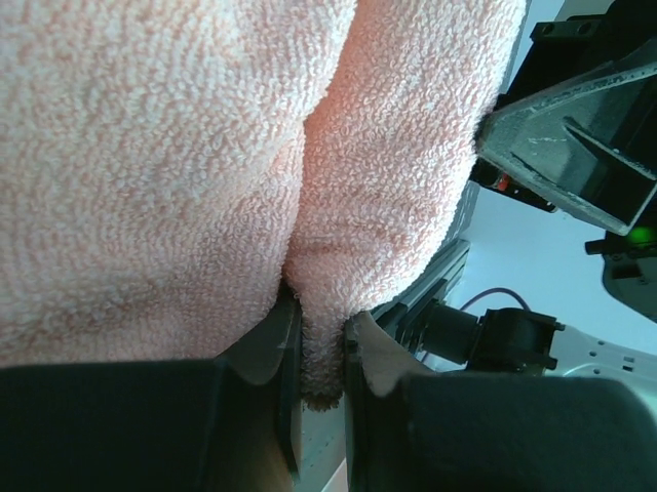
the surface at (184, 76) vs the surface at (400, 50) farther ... The surface at (400, 50).
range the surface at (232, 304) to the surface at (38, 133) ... 7.0 cm.
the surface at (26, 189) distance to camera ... 7.9 cm.
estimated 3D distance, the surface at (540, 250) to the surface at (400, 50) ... 66.8 cm.
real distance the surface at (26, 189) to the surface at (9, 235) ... 1.0 cm.
